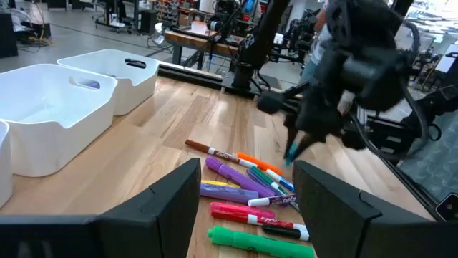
**Question:** my fingertips and the purple marker at (225,170): how far apart?
**Answer:** 256 millimetres

**Question:** my fingertips and the green marker at (252,242): how far apart?
**Answer:** 180 millimetres

